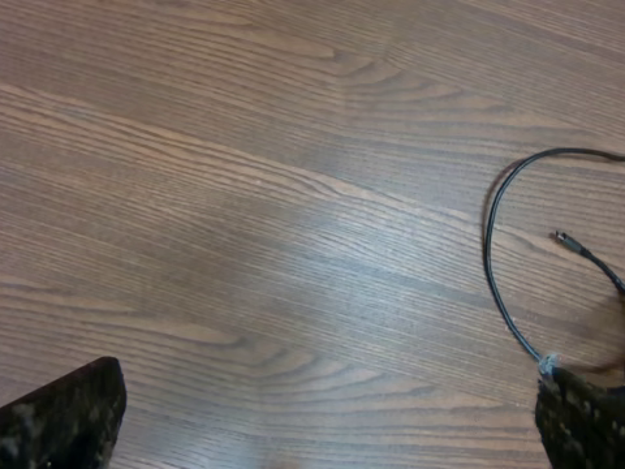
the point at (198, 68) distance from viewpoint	15.9 in
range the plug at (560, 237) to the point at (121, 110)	17.1 in
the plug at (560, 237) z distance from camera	15.7 in
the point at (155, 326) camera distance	15.0 in
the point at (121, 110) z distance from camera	15.6 in
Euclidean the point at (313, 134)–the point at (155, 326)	8.8 in
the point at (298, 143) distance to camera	15.8 in
